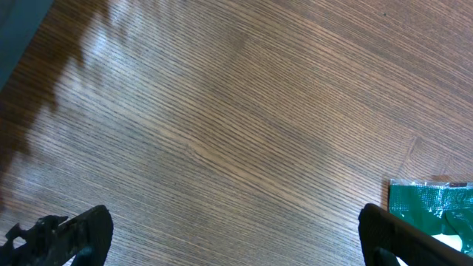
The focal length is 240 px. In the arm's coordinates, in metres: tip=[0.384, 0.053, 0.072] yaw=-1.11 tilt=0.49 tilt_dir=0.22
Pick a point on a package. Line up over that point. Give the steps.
Package: at (432, 204)
Going straight down, the gripper lands at: (221, 180)
Gap right in the picture ≈ 0.179 m
Gap up in the picture ≈ -0.023 m
Picture right, in the arm's axes = (cos(yaw), sin(yaw)) = (cos(-1.11), sin(-1.11)) = (0.445, -0.896)
Picture up, in the arm's axes = (-sin(yaw), cos(yaw)) = (0.896, 0.445)
Move = gap right × picture right + gap up × picture up = 0.179 × (0.445, -0.896) + (-0.023) × (0.896, 0.445) = (0.059, -0.171) m
New position = tip + move = (0.384, 0.053) + (0.059, -0.171) = (0.443, -0.118) m
Length of the move = √(0.059² + (-0.171)²) = 0.181 m
Lined up already (within 0.02 m)? 0.181 ≥ 0.02, so no
